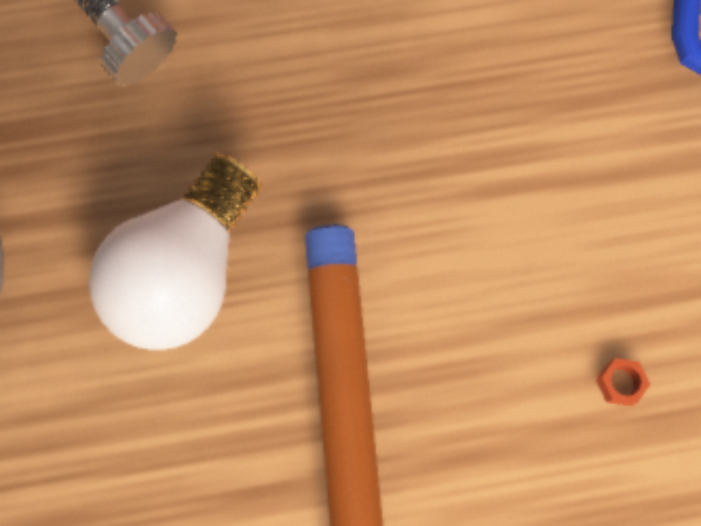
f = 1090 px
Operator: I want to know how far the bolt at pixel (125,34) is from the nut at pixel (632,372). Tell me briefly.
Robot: Best guess: 14.1 cm.
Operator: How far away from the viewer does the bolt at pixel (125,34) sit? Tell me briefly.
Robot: Estimated at 25.0 cm.
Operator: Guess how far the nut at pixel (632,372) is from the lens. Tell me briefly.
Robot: It's 25.8 cm away.
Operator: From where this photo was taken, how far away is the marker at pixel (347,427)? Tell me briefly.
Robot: Looks like 24.0 cm.
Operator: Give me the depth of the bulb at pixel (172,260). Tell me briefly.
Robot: Around 22.7 cm.
